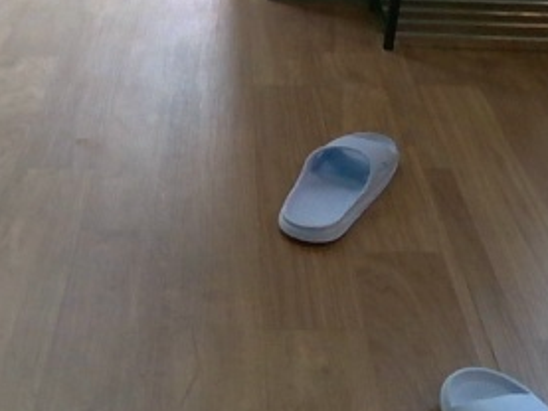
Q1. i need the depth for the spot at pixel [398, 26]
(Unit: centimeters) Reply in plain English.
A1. The estimated depth of the spot at pixel [398, 26] from the camera is 145.6 centimeters.

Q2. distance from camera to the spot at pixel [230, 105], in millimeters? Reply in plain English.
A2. From the viewpoint of this photo, the spot at pixel [230, 105] is 1179 millimeters away.

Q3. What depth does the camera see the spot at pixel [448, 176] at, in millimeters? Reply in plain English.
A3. Measured from the camera, the spot at pixel [448, 176] is 1046 millimeters away.

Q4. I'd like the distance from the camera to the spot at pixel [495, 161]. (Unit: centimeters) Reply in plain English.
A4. Looking through the camera, the spot at pixel [495, 161] is about 108.4 centimeters away.

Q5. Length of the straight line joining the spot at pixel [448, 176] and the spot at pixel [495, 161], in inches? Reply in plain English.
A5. Measured point to point, the spot at pixel [448, 176] and the spot at pixel [495, 161] are 3.3 inches apart.

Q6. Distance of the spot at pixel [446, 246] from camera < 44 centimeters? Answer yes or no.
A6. No

